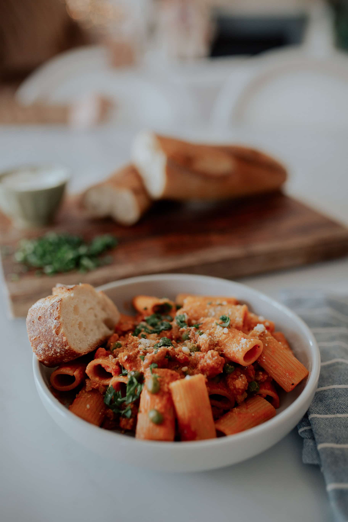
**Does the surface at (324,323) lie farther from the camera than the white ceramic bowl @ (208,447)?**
yep

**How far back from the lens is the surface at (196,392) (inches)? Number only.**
18.3

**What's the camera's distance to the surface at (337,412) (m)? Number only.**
0.510

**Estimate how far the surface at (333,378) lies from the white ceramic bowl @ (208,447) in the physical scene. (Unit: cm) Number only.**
16.0

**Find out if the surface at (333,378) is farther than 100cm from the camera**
nope

